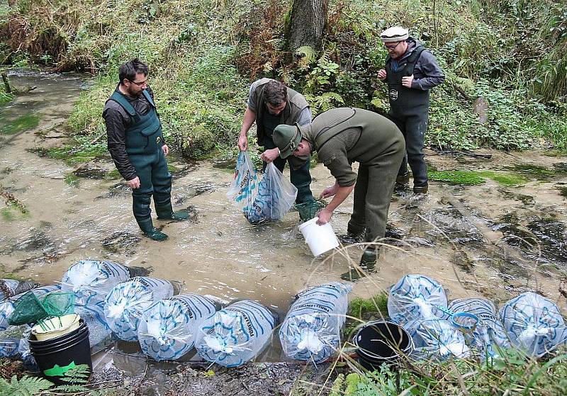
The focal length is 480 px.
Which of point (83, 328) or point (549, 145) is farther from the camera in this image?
point (549, 145)

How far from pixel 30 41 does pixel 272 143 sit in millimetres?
10926

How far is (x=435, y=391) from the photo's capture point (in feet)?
6.78

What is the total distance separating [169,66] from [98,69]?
256 cm

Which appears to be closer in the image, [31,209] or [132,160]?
[132,160]

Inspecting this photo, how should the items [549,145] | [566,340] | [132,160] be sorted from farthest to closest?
[549,145] > [132,160] > [566,340]

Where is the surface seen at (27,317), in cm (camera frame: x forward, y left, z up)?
(294, 158, -74)

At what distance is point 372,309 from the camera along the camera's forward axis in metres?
3.73

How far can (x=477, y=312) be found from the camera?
3223 mm

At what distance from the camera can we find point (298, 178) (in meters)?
5.00

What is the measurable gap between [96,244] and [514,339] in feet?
12.7

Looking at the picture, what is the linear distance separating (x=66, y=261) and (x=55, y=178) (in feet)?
7.67

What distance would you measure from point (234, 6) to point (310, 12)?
410 cm

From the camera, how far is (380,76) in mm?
5531

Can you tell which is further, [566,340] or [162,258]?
[162,258]

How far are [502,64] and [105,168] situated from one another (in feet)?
25.1

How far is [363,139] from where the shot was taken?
382 cm

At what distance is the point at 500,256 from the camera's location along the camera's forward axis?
173 inches

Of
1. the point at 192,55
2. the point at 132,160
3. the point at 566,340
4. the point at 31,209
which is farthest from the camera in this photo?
the point at 192,55

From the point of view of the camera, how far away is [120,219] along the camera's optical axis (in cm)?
536

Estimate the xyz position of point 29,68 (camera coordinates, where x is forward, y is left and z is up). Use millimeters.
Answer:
(12758, 6809, 3476)

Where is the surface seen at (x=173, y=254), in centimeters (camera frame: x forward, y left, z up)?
(466, 108, -55)

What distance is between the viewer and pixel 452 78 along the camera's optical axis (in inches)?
349
